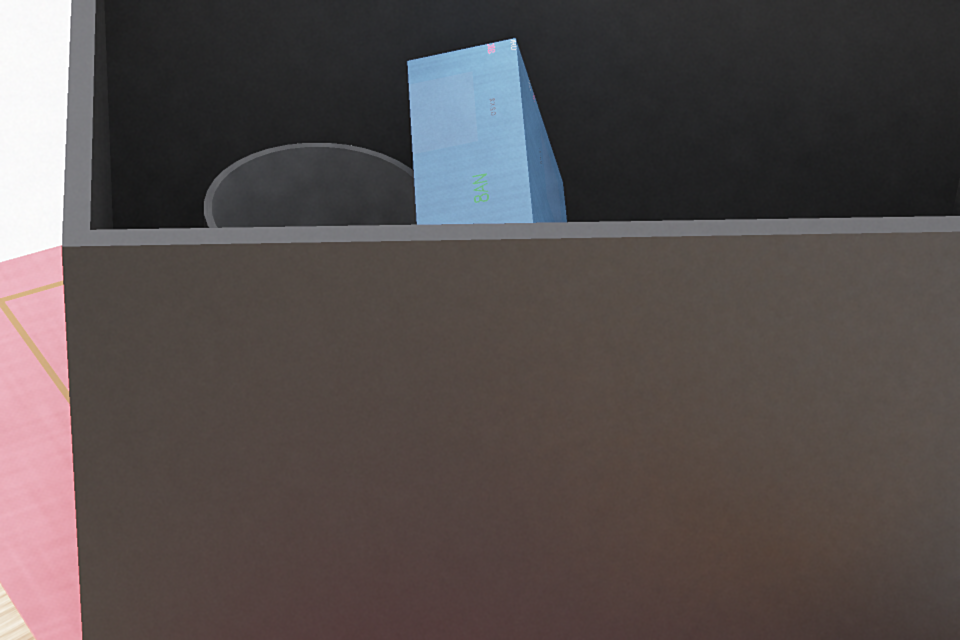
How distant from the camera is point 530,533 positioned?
0.86m

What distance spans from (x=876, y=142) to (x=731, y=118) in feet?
0.22

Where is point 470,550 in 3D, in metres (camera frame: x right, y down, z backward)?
(-0.003, 0.078, -0.859)

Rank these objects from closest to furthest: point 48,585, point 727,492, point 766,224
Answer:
1. point 766,224
2. point 727,492
3. point 48,585

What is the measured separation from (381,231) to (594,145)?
0.30 m

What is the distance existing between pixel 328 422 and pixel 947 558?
0.23m

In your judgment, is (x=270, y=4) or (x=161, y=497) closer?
(x=161, y=497)

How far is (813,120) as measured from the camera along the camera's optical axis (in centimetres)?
107.3

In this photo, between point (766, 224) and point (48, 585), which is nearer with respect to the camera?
point (766, 224)

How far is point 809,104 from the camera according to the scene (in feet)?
3.50

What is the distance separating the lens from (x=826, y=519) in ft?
2.85

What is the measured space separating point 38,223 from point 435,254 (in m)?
1.86

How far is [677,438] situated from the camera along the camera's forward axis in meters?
0.84

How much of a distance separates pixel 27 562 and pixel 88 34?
0.22 metres

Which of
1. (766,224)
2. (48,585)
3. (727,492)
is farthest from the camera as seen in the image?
(48,585)

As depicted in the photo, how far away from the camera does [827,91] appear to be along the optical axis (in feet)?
3.49

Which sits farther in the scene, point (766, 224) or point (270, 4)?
point (270, 4)

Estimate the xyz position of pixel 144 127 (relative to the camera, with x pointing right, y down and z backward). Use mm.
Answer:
(-137, -79, -1040)

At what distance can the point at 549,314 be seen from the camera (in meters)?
0.80

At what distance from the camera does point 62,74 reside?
9.231ft

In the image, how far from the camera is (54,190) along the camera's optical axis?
8.645 ft

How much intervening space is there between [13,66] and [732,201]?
72.88 inches

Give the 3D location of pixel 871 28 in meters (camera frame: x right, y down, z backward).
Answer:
(0.161, -0.120, -1.048)
